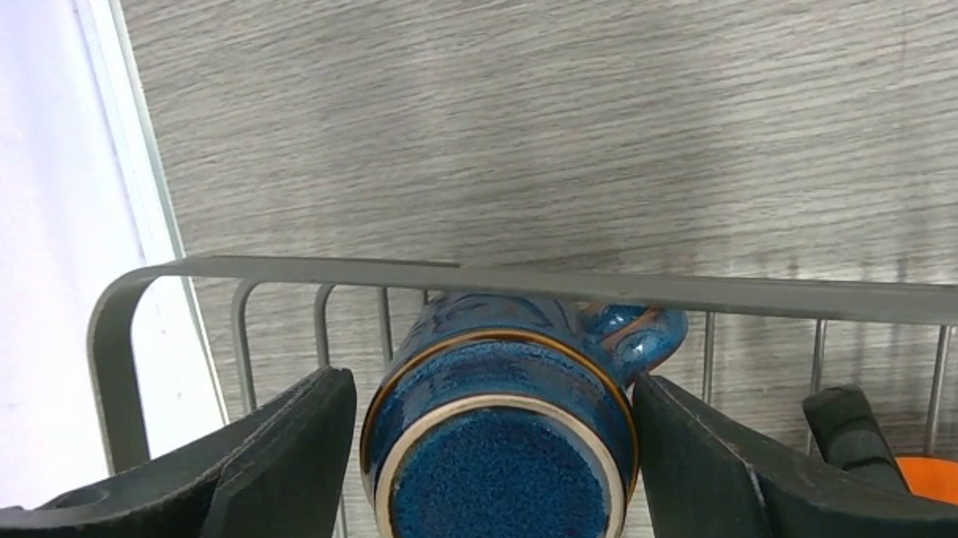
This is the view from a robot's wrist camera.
Suppose the dish rack at column 120, row 436 and a cup placed at the exact middle of the image trade positions. Which way does the dish rack at column 120, row 436 travel, left or right? Format: JSON
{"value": "right"}
Trimming one side off the image so that the dish rack at column 120, row 436 stays in, which side goes, the left or right? Format: JSON
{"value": "right"}
